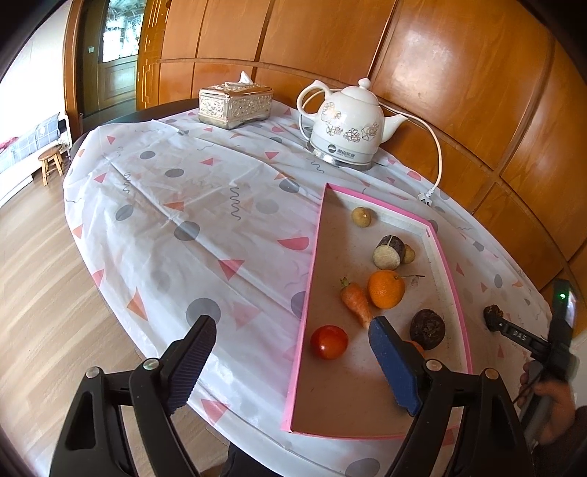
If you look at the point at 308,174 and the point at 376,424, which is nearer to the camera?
the point at 376,424

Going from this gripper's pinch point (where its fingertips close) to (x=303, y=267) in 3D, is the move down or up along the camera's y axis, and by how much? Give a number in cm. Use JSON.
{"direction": "up", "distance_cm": 2.2}

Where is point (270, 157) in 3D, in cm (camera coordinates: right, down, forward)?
(-4.0, -18.2, 39.2)

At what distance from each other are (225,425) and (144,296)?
14.0 cm

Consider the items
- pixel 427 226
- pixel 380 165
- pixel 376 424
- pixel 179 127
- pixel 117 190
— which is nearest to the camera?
pixel 376 424

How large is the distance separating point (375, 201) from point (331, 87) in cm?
40.8

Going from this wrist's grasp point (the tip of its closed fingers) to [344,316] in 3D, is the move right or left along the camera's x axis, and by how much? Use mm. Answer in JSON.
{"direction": "right", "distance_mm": 50}

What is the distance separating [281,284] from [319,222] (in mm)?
79

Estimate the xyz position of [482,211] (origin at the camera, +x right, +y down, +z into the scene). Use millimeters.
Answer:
(486, -113, 412)

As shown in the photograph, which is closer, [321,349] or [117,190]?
[321,349]

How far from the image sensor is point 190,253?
0.213 m

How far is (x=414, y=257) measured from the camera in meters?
0.260

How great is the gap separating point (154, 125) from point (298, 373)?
1.974 ft

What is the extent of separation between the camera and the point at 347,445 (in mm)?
132

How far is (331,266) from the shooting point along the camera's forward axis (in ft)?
0.794

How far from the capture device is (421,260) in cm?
29.0

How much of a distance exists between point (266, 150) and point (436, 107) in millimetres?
411

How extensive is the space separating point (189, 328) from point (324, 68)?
65.6 centimetres

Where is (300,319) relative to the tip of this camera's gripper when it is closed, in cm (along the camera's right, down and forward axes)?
(0.8, 2.2, 6.5)

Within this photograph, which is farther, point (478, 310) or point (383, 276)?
point (478, 310)

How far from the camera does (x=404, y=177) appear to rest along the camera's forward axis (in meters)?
0.474

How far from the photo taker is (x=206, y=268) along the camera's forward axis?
20.7cm

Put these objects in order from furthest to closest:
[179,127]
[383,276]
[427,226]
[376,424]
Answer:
[179,127], [427,226], [383,276], [376,424]

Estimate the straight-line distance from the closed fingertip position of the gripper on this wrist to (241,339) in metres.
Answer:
0.068

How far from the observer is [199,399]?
0.152 metres

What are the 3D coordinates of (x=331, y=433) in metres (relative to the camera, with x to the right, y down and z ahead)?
(0.030, 0.137, 0.132)

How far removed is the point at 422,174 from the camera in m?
0.473
